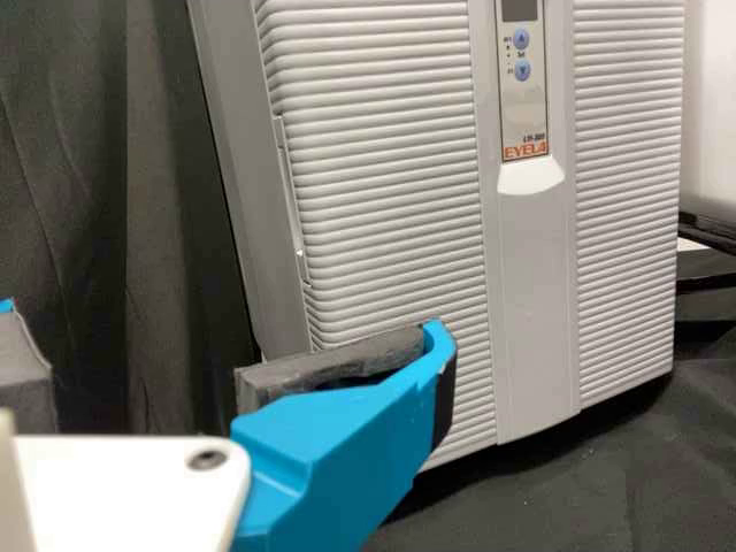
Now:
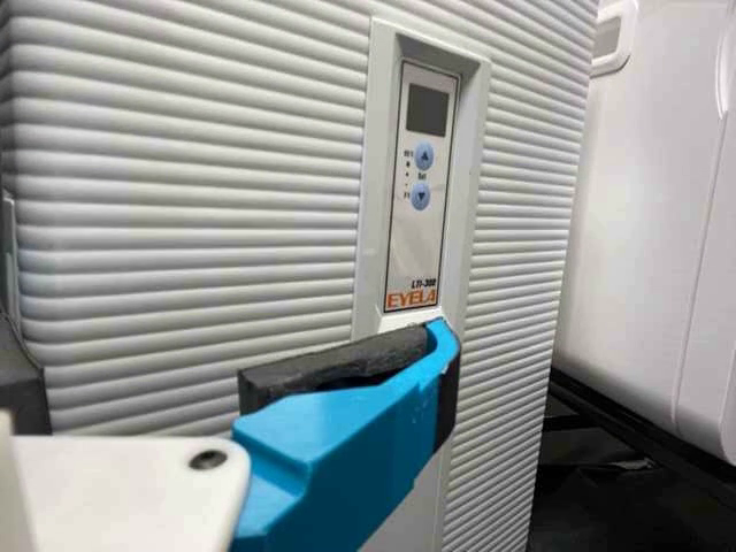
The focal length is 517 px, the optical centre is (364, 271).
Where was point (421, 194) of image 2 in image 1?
[522, 69]
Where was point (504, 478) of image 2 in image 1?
[636, 296]
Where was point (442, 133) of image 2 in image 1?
[534, 18]
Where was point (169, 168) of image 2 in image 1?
[348, 81]
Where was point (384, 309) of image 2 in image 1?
[503, 159]
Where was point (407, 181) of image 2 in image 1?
[509, 60]
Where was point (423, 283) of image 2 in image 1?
[533, 137]
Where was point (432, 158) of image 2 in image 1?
[528, 38]
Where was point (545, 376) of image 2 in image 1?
[671, 210]
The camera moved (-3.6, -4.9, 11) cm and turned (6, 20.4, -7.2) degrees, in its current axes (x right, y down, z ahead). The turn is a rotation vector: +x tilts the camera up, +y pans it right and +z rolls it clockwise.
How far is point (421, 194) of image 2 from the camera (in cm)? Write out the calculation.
Same point in image 1: (522, 69)
Lens distortion: small
Corrected for the turn = (522, 69) rotated by (-6, -20.4, 7.2) degrees = (350, 146)
Disparity in x = 350 - 421 = -71 px
Pixels from centre = 350 - 364 = -14 px
Depth = (focal length * move right - pixels from centre * move ahead) / disparity = (517 * (-3.6) - (-14) * 11) / (-71) = (-1861.2 - (-154)) / (-71) = -1707.2 / (-71) = 24.0 cm
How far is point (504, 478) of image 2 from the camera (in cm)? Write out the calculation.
Same point in image 1: (636, 296)
Lens distortion: small
Corrected for the turn = (636, 296) rotated by (-6, -20.4, 7.2) degrees = (425, 365)
Disparity in y = 365 - 478 = -113 px
Pixels from centre = 365 - 271 = 94 px
Depth = (focal length * move down - pixels from centre * move ahead) / disparity = (517 * (-4.9) - 94 * 11) / (-113) = (-2533.3 - 1034) / (-113) = -3567.3 / (-113) = 31.6 cm
